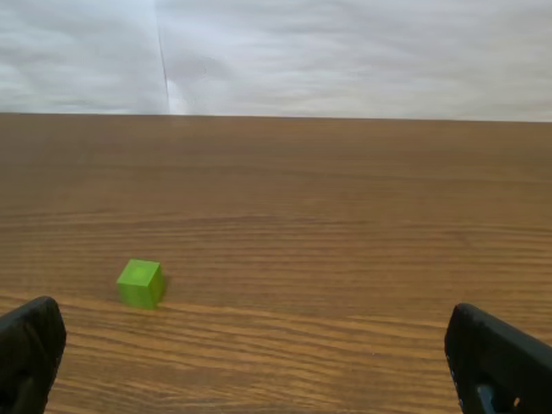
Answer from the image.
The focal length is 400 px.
Q: need to line the fingers up with the green cube, which way, left or right?
A: left
Q: How far is it, along the gripper's heading, from the fingertips to the green cube in inches? Leave out the unit.
A: 6.8
